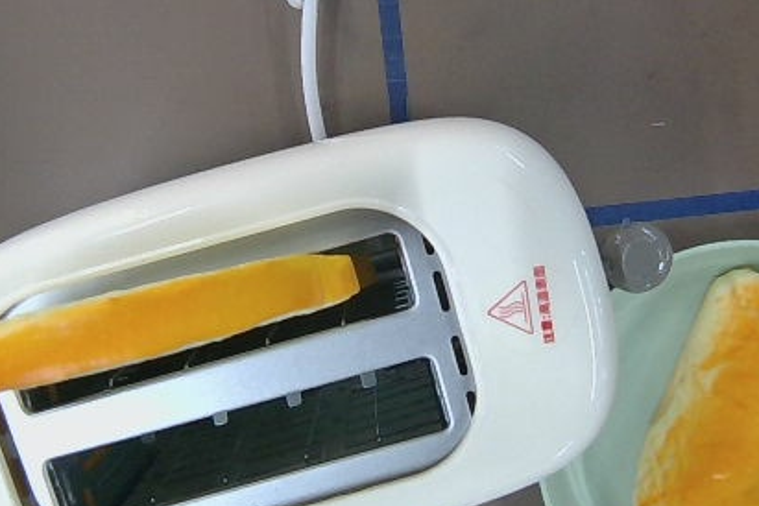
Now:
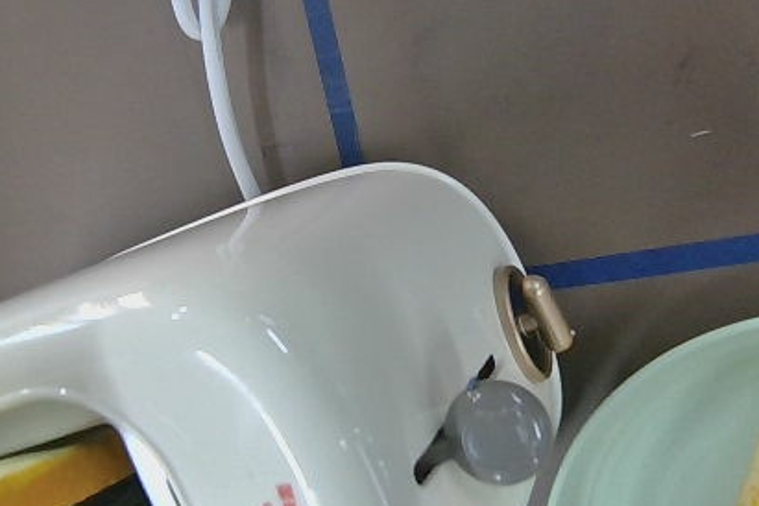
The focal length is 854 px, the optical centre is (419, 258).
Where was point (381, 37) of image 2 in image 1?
[438, 29]
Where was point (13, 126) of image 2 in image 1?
[77, 62]
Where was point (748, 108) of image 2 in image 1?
[690, 110]
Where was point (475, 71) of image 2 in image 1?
[507, 63]
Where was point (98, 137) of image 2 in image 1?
[167, 81]
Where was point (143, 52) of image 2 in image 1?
[225, 14]
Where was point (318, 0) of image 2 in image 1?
out of view
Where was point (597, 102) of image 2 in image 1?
[592, 95]
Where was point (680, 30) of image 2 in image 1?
[651, 52]
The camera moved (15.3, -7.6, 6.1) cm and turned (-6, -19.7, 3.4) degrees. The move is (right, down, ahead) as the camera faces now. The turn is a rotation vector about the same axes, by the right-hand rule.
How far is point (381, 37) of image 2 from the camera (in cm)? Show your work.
Match in image 1: (438, 29)
Lens distortion: small
With the camera's turn undone = (438, 29) rotated by (6, 19.7, -3.4) degrees = (734, -101)
Parallax in x = 734 - 381 = 353 px
Pixels from centre = 734 - 419 = 315 px
Depth = (focal length * move right - pixels from centre * move ahead) / parallax = (854 * 15.3 - 315 * 6.1) / 353 = (13066.2 - 1921.5) / 353 = 11144.7 / 353 = 31.6 cm
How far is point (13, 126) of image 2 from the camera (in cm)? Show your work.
Match in image 1: (77, 62)
Lens distortion: small
With the camera's turn undone = (77, 62) rotated by (6, 19.7, -3.4) degrees = (370, -6)
Parallax in x = 370 - 13 = 357 px
Pixels from centre = 370 - 419 = -49 px
Depth = (focal length * move right - pixels from centre * move ahead) / parallax = (854 * 15.3 - (-49) * 6.1) / 357 = (13066.2 - (-298.9)) / 357 = 13365.1 / 357 = 37.4 cm
